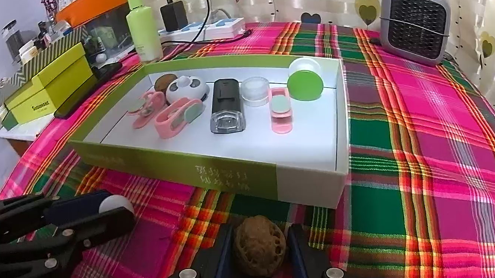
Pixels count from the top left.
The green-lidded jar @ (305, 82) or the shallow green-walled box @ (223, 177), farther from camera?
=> green-lidded jar
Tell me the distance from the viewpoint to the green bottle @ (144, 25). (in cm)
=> 29.3
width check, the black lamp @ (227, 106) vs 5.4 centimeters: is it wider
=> No
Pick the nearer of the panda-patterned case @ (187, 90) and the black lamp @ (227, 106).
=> black lamp
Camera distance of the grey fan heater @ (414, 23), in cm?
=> 22.8
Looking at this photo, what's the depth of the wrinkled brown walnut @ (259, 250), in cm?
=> 10.0
